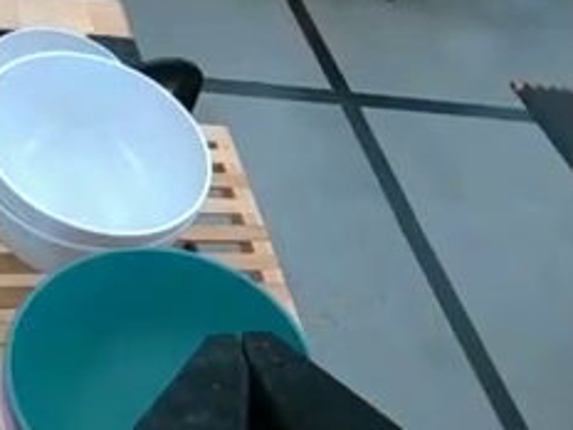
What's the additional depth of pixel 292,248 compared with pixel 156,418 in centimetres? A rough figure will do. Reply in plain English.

With pixel 156,418 set to zero depth, pixel 292,248 sits at 203 cm.

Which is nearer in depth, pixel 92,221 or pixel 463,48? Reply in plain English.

In the depth comparison of pixel 92,221 and pixel 463,48, the closer one is pixel 92,221.

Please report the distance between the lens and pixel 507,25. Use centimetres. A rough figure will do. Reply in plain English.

The depth of pixel 507,25 is 343 cm.

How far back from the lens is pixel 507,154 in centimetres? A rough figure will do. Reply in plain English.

As far as I can tell, pixel 507,154 is 279 cm from the camera.

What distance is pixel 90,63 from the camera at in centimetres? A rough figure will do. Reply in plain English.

Pixel 90,63 has a depth from the camera of 52 cm.

